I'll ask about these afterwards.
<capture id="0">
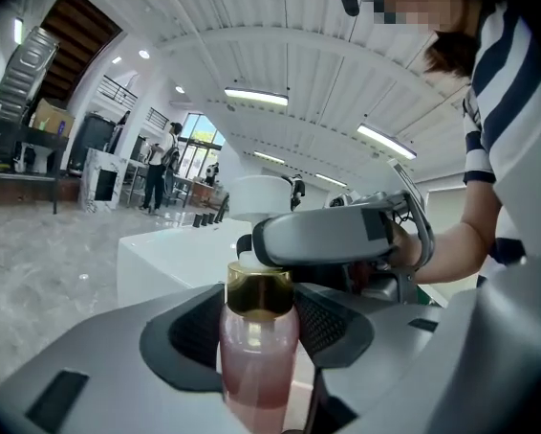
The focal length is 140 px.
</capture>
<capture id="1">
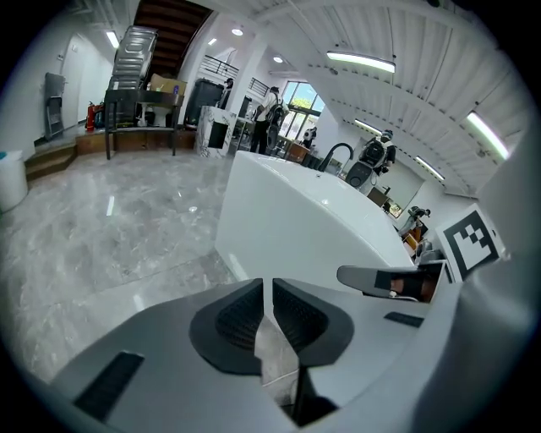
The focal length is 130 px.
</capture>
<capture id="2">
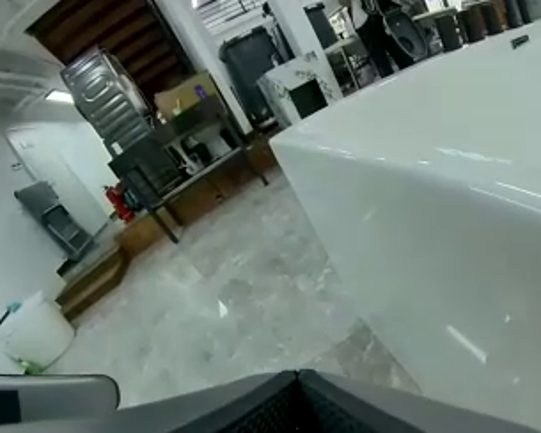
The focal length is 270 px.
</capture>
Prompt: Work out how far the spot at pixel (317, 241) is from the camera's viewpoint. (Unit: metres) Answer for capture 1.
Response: 0.29 meters.

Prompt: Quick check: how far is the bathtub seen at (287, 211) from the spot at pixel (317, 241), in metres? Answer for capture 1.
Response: Best guess: 0.11 meters.

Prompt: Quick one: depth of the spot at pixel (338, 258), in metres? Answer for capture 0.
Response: Roughly 0.07 meters from the viewpoint.

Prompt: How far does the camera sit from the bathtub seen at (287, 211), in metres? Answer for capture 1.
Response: It's roughly 0.33 meters from the lens.

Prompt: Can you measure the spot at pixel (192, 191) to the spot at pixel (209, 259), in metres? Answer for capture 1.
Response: Looks like 0.71 meters.

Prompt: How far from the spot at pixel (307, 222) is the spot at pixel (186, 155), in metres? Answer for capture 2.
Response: About 1.48 meters, straight-line.

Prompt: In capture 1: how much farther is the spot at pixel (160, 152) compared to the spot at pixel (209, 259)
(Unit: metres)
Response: Approximately 0.80 meters.

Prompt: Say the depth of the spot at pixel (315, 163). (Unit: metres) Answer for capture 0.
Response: It's roughly 4.62 meters from the lens.

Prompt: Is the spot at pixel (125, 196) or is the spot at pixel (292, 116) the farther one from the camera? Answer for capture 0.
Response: The spot at pixel (292, 116).

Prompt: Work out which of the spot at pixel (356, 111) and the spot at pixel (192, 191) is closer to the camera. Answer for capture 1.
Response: the spot at pixel (192, 191)

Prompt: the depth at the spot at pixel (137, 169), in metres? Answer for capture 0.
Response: Depth: 1.73 meters.

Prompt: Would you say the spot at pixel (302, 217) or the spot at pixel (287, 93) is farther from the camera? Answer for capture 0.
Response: The spot at pixel (287, 93) lies farther out.

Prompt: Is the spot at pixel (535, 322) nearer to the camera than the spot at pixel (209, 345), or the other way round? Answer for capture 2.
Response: The spot at pixel (535, 322), I think.

